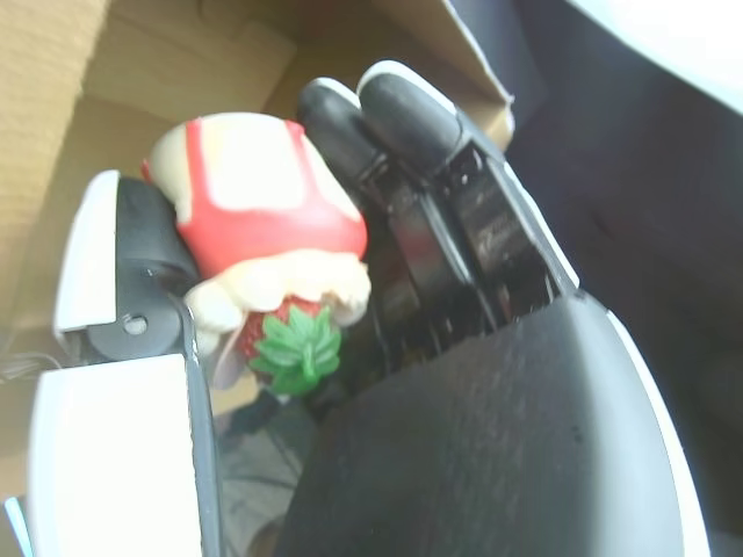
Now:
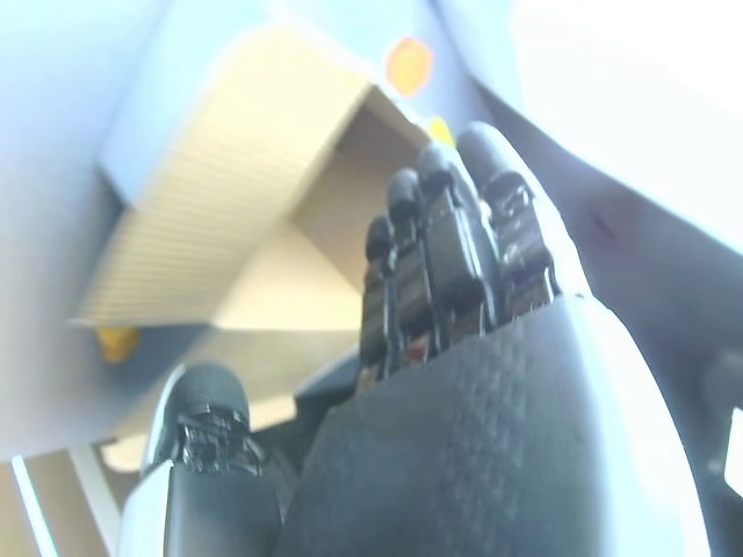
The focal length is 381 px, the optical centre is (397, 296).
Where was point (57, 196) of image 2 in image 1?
out of view
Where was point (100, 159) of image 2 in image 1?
out of view
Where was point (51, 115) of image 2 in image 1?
out of view
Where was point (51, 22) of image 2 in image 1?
out of view
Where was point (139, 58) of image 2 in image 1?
out of view
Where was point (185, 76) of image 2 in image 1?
out of view
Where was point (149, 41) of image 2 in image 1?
out of view
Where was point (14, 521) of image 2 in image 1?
out of view
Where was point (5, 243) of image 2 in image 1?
out of view
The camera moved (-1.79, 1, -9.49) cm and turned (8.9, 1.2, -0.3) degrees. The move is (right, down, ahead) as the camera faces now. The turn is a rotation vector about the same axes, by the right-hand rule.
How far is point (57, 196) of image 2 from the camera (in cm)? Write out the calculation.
In image 1: out of view, so can't triangulate
Estimated depth ≈ 25.1 cm
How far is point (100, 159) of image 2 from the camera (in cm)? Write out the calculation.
In image 1: out of view, so can't triangulate
Estimated depth ≈ 25.2 cm
